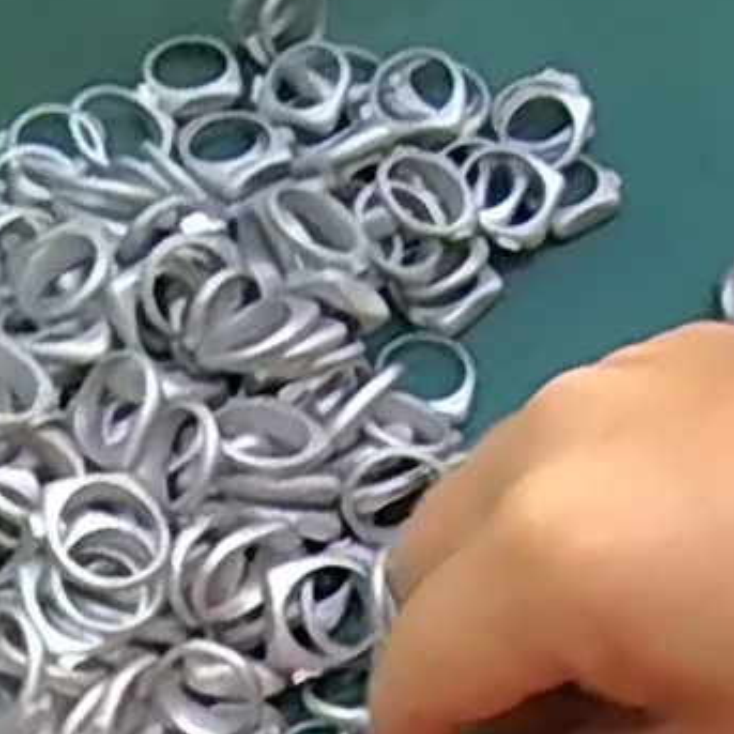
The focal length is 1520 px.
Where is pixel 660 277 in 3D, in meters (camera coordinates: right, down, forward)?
(0.066, -0.020, 0.343)

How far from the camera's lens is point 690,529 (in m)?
0.19

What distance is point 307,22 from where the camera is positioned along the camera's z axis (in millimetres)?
370

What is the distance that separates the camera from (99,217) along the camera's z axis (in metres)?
0.32

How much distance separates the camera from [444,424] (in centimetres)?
30.8

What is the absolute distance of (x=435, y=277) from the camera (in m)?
0.32

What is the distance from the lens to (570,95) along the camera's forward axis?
0.35m

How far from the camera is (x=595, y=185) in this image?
1.135 ft

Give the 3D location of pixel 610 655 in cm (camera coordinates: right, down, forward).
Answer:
(3.3, 3.9, 20.0)

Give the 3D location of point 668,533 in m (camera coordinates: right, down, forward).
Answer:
(0.039, 0.022, 0.195)

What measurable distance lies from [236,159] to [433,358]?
6.3 cm

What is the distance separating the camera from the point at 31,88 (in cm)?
36.6

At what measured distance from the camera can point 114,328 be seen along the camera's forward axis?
30.1 cm
